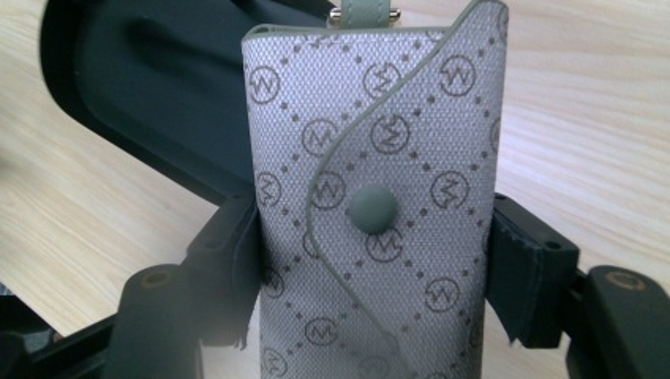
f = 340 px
Query: Depth-wise, the pouch seen at (x=380, y=196) or pixel (x=60, y=283): which comes first?
Result: The pouch seen at (x=380, y=196).
Query: How distant is pixel (x=106, y=229) from the pouch seen at (x=380, y=196)?
Result: 0.299 m.
Query: How far apart are pixel (x=60, y=283) and pixel (x=564, y=133) in real space, point to point?
Result: 0.407 m.
Query: Pixel (x=375, y=125) — depth?
Result: 0.072 m.
Query: Determine the additional camera distance of pixel (x=106, y=229) over pixel (x=484, y=18).
Result: 0.223 m.
Query: Depth order question: does pixel (x=564, y=133) come after pixel (x=520, y=283) going away from the camera?
Result: Yes.
Query: distance pixel (x=520, y=283) and pixel (x=375, y=125)
Result: 0.045 m.
